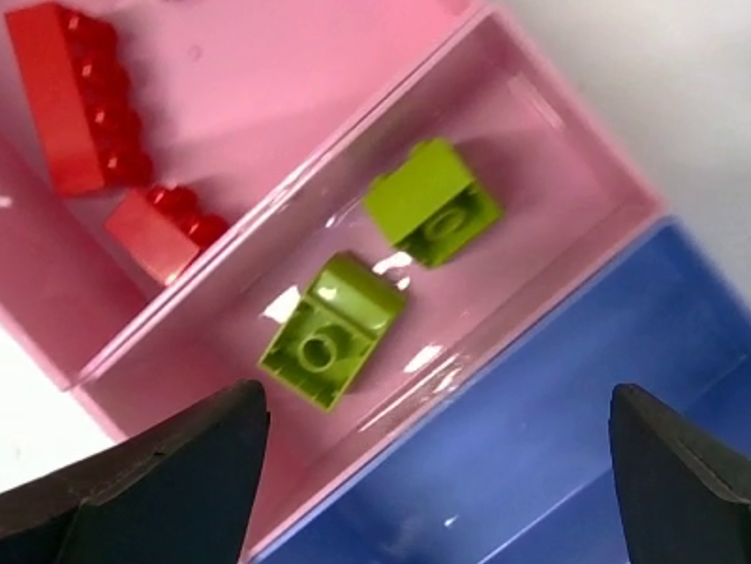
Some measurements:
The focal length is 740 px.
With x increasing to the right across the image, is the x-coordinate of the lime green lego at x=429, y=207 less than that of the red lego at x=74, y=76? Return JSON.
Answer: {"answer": "no"}
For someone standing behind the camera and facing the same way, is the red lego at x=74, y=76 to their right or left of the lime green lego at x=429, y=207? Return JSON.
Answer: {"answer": "left"}
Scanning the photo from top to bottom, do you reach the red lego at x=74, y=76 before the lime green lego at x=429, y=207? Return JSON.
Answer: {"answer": "yes"}
